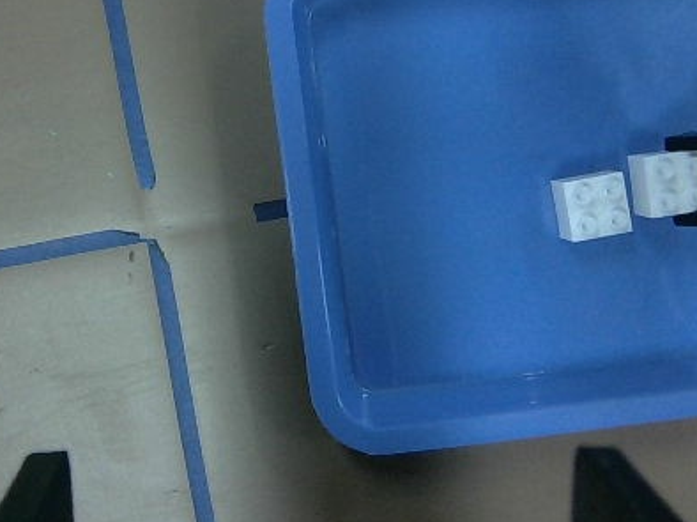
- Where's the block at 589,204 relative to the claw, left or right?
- right
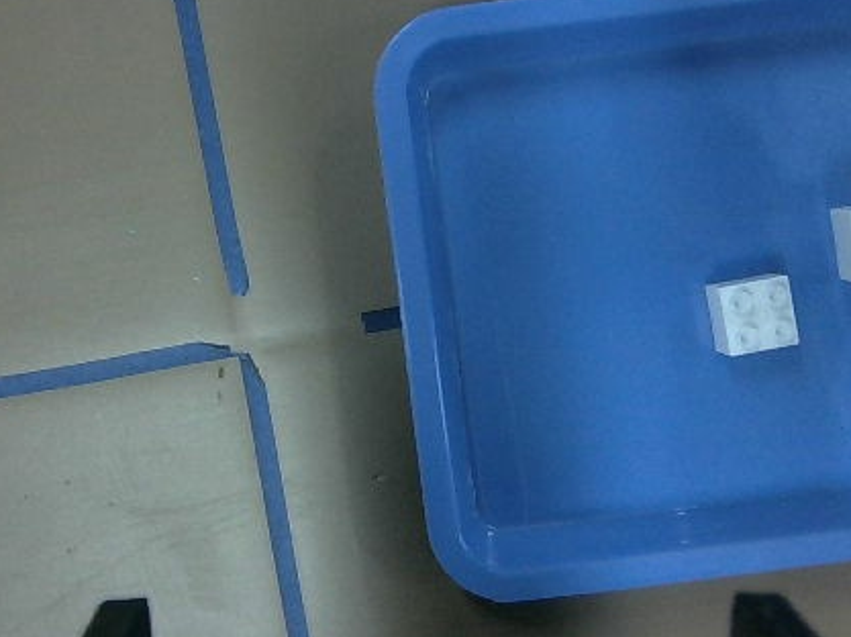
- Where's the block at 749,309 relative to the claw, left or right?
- right
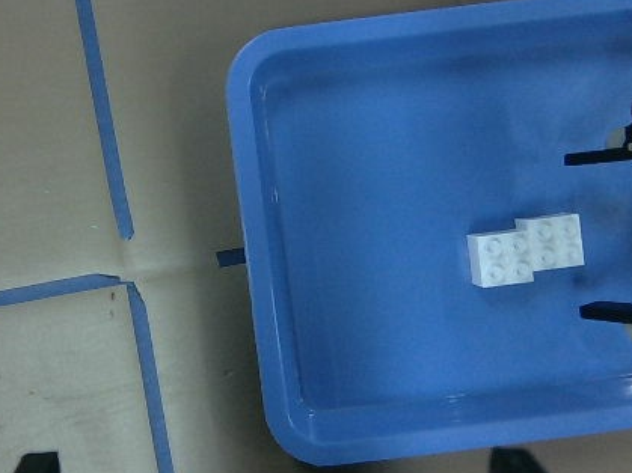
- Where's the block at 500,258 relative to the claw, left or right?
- right
